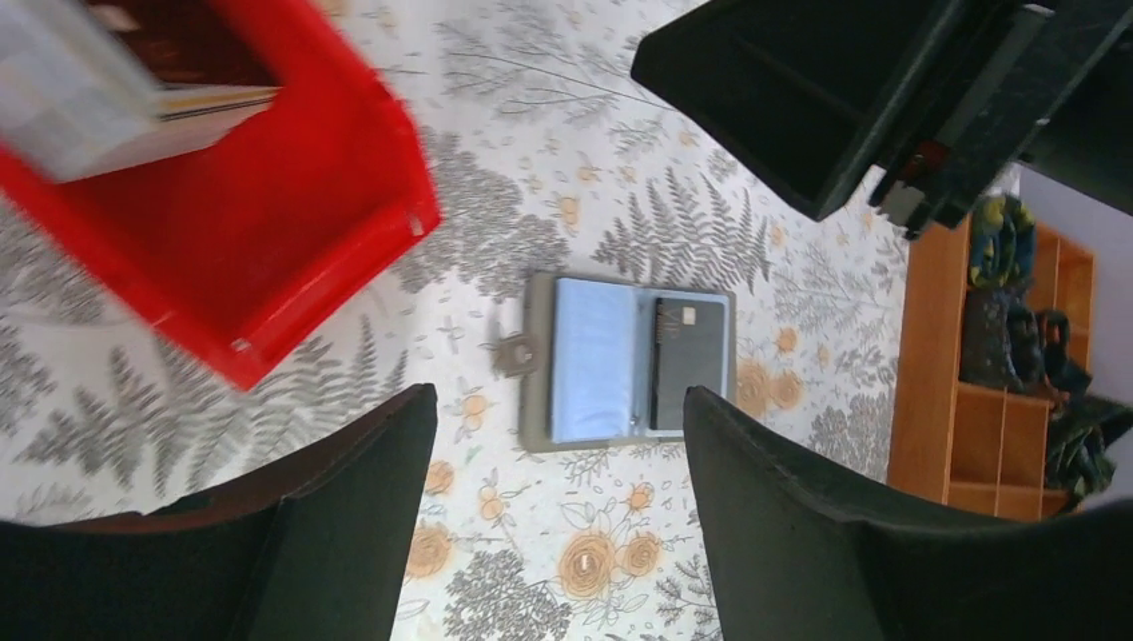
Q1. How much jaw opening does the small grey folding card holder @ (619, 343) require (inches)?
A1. 3.9 in

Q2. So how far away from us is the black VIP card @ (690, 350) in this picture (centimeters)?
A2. 37.8 cm

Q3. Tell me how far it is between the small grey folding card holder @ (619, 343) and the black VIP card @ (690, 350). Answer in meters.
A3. 0.054 m

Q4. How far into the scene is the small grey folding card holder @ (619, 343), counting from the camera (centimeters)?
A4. 35.5 cm

